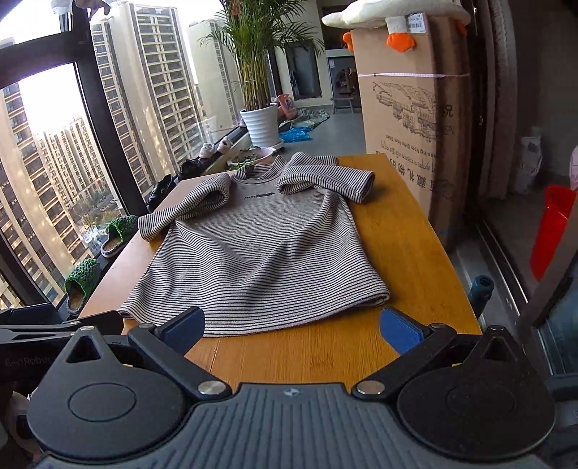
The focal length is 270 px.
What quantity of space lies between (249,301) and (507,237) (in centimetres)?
122.2

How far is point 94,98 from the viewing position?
2.613 ft

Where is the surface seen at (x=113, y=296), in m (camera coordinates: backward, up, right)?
(-0.348, -0.080, -0.275)

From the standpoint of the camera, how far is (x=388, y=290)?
258mm

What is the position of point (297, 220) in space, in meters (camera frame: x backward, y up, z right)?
(-0.407, 0.037, 0.009)

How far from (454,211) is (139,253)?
99.9cm

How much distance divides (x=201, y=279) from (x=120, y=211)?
43.38 inches

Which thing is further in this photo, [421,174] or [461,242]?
[461,242]

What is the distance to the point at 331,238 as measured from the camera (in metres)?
0.36

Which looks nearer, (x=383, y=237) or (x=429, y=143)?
(x=383, y=237)

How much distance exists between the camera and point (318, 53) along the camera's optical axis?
10.557 ft

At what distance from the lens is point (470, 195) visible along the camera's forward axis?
3.727ft

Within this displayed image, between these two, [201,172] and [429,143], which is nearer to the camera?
[429,143]

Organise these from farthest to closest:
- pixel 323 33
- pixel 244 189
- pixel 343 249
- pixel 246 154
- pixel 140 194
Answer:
pixel 323 33, pixel 246 154, pixel 140 194, pixel 244 189, pixel 343 249

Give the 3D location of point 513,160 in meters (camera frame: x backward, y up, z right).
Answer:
(-1.051, 0.464, 1.219)

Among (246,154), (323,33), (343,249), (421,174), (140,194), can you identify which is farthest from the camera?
(323,33)

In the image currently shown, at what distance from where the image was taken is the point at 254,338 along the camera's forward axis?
261mm

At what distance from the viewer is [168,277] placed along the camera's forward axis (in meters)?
0.35

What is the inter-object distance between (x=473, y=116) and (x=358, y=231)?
3.379 ft

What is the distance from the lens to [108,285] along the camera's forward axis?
1.225 ft

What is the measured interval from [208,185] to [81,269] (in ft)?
2.46

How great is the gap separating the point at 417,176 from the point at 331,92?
338.5 cm

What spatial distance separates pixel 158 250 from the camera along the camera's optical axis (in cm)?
40.3
